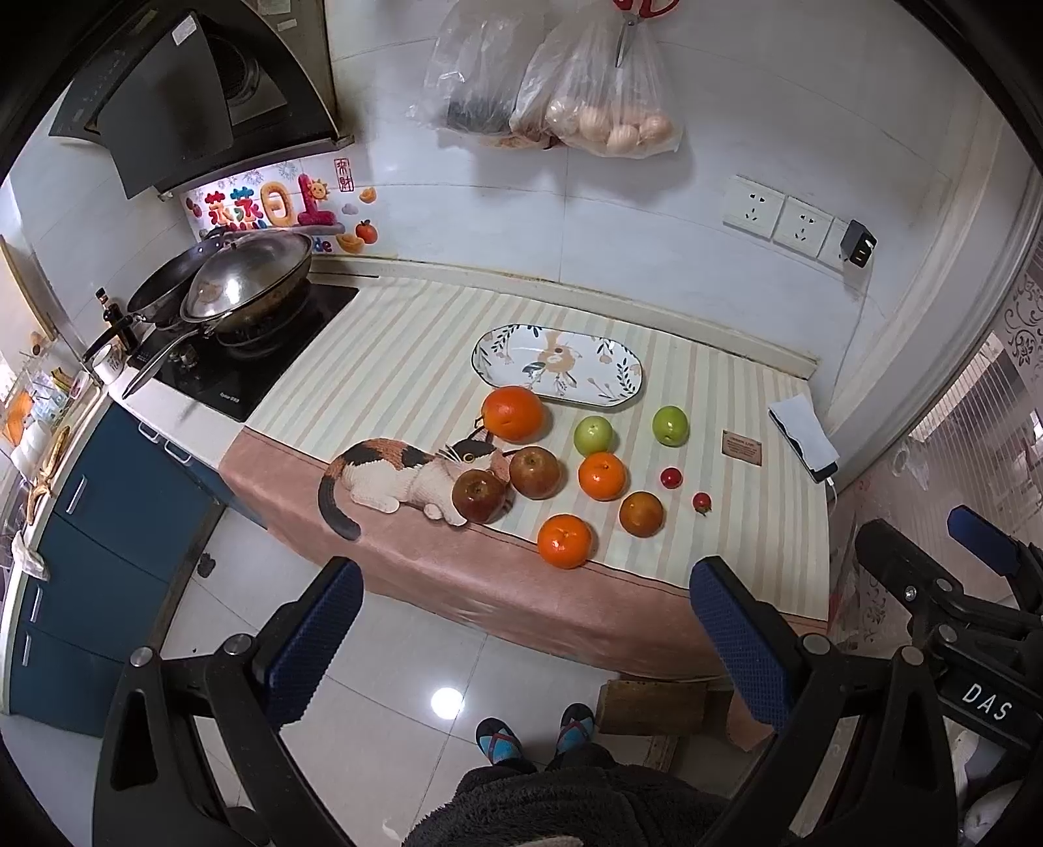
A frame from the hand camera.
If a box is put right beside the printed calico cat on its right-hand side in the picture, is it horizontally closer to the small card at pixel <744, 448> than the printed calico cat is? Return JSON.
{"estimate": "yes"}
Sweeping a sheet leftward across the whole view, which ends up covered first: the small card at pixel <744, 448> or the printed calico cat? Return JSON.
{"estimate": "the small card"}
